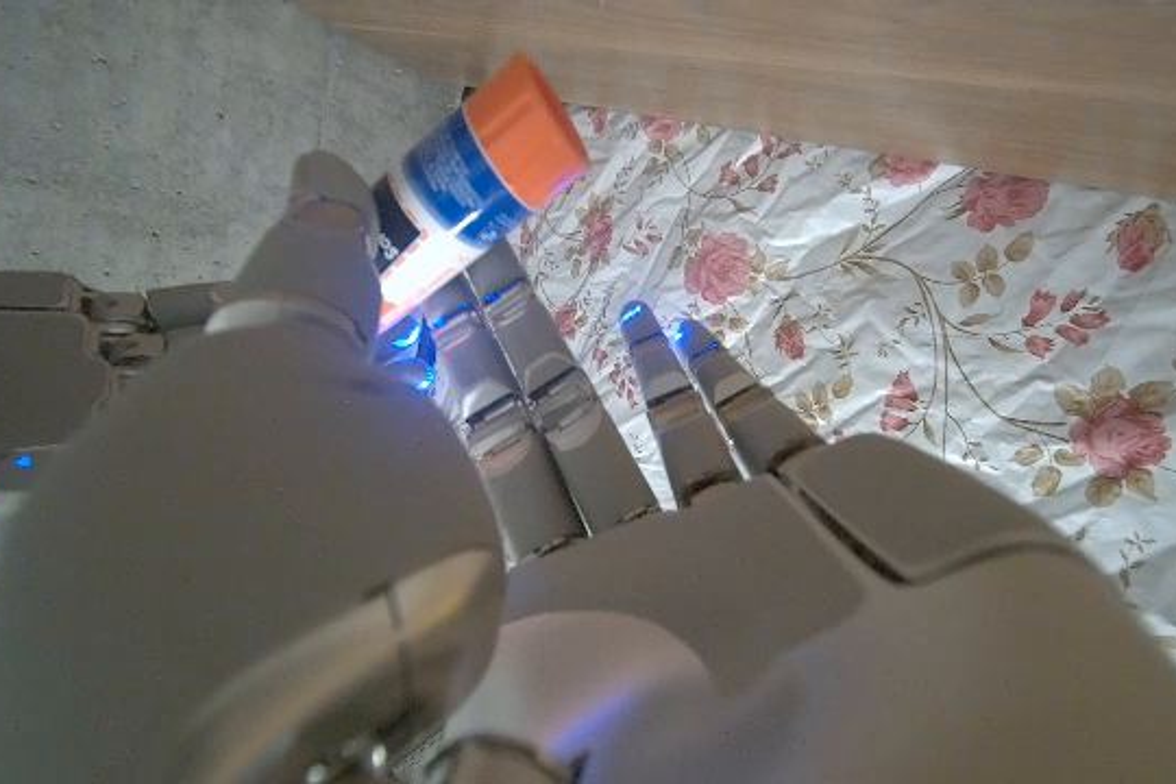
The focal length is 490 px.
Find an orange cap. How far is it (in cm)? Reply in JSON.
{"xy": [517, 116], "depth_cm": 9.8}
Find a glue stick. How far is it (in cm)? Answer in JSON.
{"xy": [497, 160], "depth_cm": 10.2}
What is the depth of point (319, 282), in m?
0.08
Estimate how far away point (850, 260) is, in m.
0.51
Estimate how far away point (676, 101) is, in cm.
53.0
